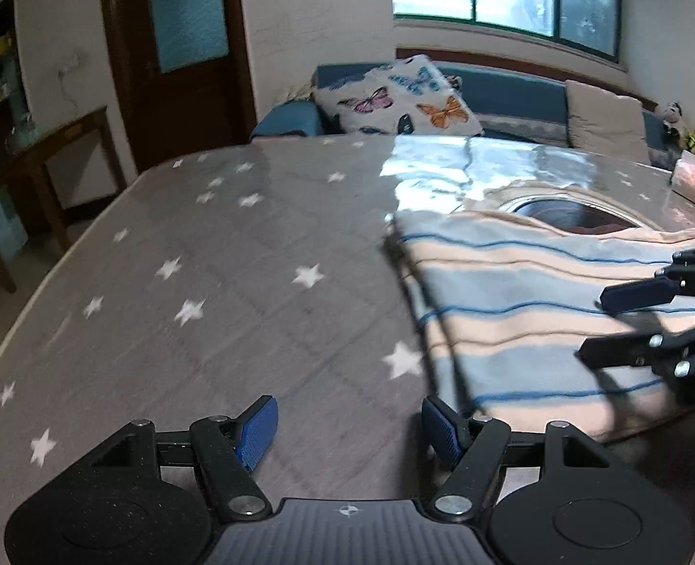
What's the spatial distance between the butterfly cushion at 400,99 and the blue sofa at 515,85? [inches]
29.3 inches
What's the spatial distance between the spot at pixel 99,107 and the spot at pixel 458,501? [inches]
100.1 inches
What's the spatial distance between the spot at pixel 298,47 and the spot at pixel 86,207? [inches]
72.4 inches
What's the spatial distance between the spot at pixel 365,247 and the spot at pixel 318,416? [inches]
5.6 inches
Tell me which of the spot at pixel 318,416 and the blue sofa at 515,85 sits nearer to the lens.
the spot at pixel 318,416
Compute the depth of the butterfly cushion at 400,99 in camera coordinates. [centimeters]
136.5 centimeters
